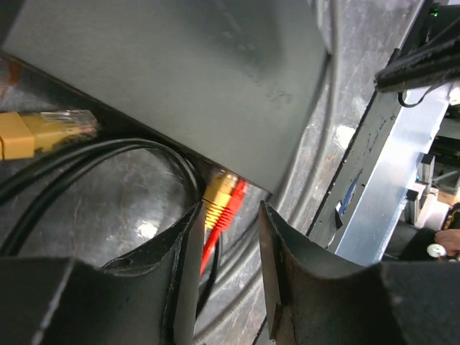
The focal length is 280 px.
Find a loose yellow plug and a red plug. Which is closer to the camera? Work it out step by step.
Loose yellow plug: at (43, 129), depth ~ 9.2 cm
Red plug: at (233, 195), depth ~ 16.7 cm
Compare the depths: 9.2 < 16.7
Answer: loose yellow plug
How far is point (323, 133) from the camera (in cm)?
27.6
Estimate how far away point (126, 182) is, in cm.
13.4
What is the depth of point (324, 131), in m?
0.28
